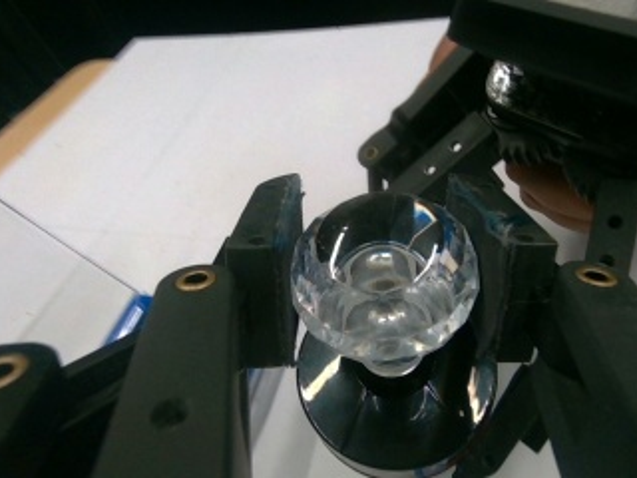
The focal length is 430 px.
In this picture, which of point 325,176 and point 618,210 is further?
point 325,176

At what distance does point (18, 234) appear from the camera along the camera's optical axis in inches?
13.03

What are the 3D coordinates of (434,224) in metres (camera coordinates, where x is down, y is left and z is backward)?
(-0.003, -0.024, -0.086)

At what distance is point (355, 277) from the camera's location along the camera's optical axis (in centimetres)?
8.4

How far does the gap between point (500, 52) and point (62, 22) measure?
4.330 feet

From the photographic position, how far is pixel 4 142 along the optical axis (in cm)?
46.7

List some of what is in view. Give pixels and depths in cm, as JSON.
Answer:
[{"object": "round black glossy jar", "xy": [399, 413], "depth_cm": 9.7}]

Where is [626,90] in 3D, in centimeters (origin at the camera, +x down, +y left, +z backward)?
(-2.8, -5.9, -7.7)

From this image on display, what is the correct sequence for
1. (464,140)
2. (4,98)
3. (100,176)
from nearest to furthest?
(464,140), (100,176), (4,98)

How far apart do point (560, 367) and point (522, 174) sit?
9.2 cm

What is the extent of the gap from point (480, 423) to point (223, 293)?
0.211 ft

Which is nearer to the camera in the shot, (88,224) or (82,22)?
(88,224)

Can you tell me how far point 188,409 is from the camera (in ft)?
0.176

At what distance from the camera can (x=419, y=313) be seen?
0.254ft

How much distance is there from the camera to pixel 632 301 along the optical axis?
65mm

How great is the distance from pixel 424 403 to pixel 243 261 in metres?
0.052

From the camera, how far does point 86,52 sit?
1.156 m

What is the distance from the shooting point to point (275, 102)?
372 mm
